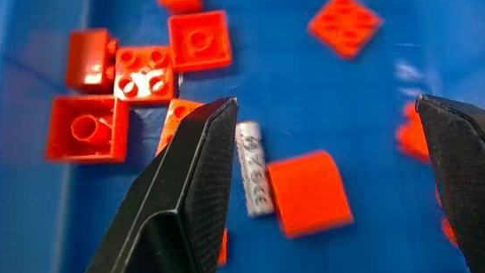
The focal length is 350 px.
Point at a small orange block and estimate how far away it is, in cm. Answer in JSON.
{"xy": [311, 203], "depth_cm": 16.1}
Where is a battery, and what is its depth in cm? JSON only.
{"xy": [248, 134], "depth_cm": 18.0}
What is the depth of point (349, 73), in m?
0.21
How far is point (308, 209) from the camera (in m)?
0.16
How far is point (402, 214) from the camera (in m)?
0.18
